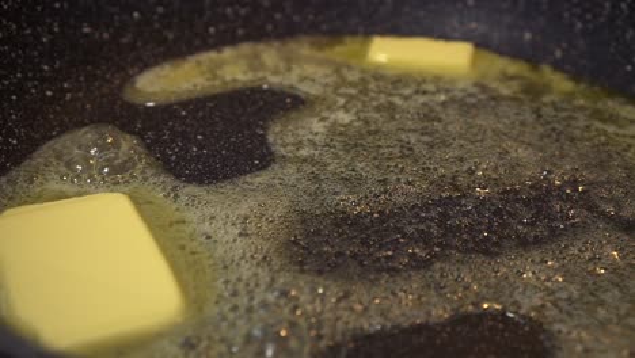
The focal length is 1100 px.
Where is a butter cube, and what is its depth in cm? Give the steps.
Pixel: (422, 54)
Endpoints: (368, 50), (471, 58)
Size in the image = √((471 - 368)² + (58 - 50)²) = 103 px
Actual size ≈ 4.0 cm
Distance from the camera = focal length · actual size / size in the image = 1100 · 4.0 / 103 = 42.7 cm
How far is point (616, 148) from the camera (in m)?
0.389
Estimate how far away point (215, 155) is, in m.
0.386
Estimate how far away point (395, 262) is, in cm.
34.4
